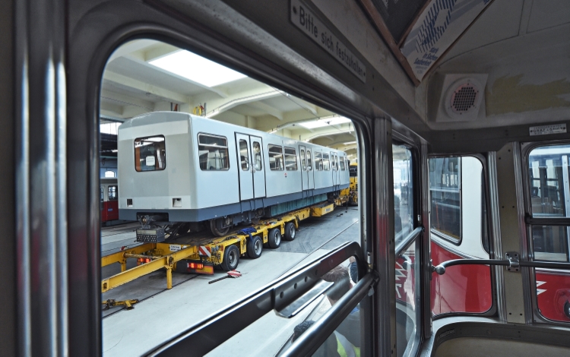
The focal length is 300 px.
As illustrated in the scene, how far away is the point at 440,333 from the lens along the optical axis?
2.56 m

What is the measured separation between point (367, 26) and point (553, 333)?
298 centimetres

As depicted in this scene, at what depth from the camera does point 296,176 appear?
30.4 feet

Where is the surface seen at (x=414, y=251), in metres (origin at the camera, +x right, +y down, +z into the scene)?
(1.03, 0.58, 2.37)

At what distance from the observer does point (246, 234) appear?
6.84m

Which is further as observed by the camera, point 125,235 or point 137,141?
point 125,235

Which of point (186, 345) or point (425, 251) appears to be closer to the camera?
point (186, 345)

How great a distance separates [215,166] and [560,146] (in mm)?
5263

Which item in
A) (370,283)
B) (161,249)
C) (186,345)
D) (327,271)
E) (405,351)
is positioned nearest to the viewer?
(186,345)

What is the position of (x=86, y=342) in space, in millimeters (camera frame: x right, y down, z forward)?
(-268, 221, 404)

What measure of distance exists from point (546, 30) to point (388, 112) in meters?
1.67

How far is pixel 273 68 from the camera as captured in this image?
78 centimetres

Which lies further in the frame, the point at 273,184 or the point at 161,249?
the point at 273,184

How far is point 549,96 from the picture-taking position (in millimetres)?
2301

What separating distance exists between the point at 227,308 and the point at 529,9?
242cm

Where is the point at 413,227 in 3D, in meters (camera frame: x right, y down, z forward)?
(1.07, 0.41, 2.49)

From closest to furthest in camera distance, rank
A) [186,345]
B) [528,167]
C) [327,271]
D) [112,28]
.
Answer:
[112,28]
[186,345]
[327,271]
[528,167]

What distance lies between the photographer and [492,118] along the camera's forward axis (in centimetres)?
247

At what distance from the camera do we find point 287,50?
2.42 feet

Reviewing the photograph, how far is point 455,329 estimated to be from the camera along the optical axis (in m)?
2.67

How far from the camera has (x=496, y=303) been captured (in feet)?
8.89

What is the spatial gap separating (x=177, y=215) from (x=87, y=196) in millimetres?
5738

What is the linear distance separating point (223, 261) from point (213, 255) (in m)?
0.36
